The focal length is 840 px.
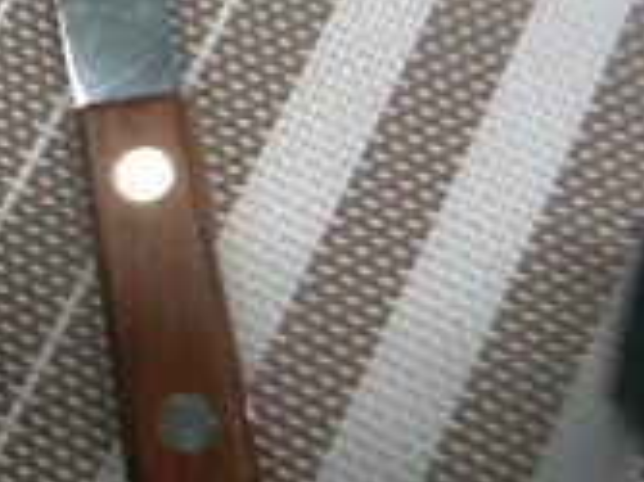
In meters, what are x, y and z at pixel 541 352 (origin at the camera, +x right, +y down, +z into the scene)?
(0.025, 0.013, 0.105)

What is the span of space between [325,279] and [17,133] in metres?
0.042

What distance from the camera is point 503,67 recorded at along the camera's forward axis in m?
0.109

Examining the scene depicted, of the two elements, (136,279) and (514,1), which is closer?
(136,279)

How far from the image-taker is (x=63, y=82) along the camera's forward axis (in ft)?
0.327

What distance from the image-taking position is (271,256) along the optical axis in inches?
3.98

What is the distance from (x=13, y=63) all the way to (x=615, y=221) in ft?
0.249

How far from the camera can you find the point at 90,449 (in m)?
0.095

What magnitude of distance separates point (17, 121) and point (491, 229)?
59mm

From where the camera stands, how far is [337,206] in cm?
10.3

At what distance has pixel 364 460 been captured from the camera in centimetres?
10.0

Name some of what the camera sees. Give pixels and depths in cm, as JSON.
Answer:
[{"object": "knife", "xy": [160, 325], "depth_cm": 8.0}]

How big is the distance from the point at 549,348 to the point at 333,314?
0.026 meters

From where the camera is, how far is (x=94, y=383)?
0.314 feet

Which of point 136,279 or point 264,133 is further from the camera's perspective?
point 264,133

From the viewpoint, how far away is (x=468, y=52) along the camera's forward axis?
0.108 metres

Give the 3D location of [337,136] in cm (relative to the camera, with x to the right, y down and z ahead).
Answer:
(0.1, -1.3, 10.4)
